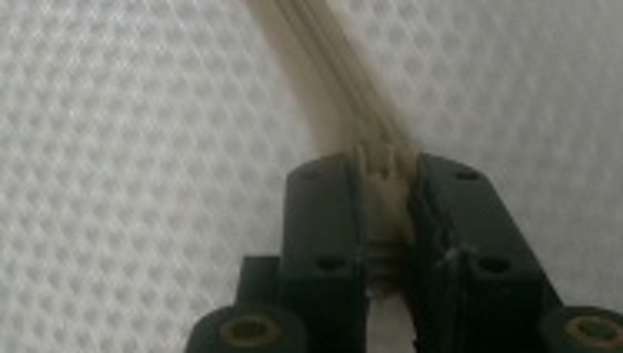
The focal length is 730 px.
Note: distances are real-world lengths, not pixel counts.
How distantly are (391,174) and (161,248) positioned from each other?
0.034 m

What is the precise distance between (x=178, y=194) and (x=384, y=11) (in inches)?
1.70

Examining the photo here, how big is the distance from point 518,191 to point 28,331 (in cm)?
7.3

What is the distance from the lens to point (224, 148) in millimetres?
103

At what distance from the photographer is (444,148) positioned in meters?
0.106

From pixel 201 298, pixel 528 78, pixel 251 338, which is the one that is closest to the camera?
pixel 251 338

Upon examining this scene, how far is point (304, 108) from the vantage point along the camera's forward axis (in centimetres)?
10.5

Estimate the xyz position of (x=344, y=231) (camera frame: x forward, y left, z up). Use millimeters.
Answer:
(82, -4, -6)

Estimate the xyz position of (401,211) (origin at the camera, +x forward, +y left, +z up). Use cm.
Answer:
(10.0, -1.2, -0.5)

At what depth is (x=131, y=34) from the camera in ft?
0.353

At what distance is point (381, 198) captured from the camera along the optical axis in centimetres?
10.1

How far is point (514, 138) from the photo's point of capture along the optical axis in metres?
0.107

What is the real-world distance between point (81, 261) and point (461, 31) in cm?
7.4

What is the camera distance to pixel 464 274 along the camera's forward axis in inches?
2.94

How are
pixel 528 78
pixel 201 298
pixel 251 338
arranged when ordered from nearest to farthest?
pixel 251 338
pixel 201 298
pixel 528 78

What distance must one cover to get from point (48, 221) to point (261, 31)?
4.1cm

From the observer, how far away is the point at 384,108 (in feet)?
0.348

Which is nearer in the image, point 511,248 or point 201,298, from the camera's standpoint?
point 511,248

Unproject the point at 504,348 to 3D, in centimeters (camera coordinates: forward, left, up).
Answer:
(7.4, -2.0, -1.8)

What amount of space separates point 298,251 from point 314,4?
1.84 inches

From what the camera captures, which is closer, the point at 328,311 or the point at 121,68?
the point at 328,311

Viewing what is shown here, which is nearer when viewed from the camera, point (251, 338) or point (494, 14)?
point (251, 338)

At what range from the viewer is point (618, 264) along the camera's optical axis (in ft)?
0.340
